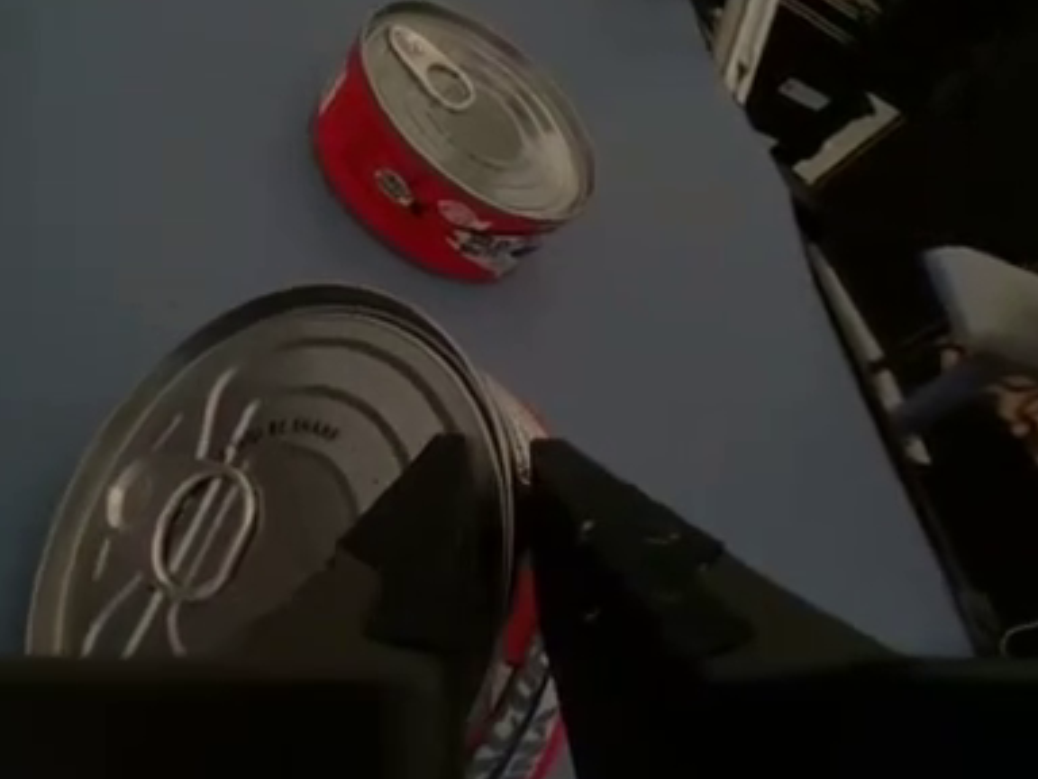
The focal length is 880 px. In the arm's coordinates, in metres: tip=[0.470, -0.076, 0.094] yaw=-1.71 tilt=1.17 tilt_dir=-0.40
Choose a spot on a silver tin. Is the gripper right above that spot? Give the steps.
Silver tin: pixel (485, 117)
Where the gripper would land: (245, 700)
Error right in the picture ≈ 0.033 m
Error up in the picture ≈ 0.162 m
Picture right, in the arm's axes = (cos(yaw), sin(yaw)) = (cos(-1.71), sin(-1.71)) = (-0.139, -0.990)
Picture up, in the arm's axes = (-sin(yaw), cos(yaw)) = (0.990, -0.139)
Move = error right · picture right + error up · picture up = 0.033 · (-0.139, -0.990) + 0.162 · (0.990, -0.139) = (0.156, -0.055) m
Goal = tip + move = (0.470, -0.076) + (0.156, -0.055) = (0.626, -0.131) m
Distance to move = √(0.156² + (-0.055)²) = 0.165 m
Lined up (within 0.02 m)? 0.165 ≥ 0.02, so no
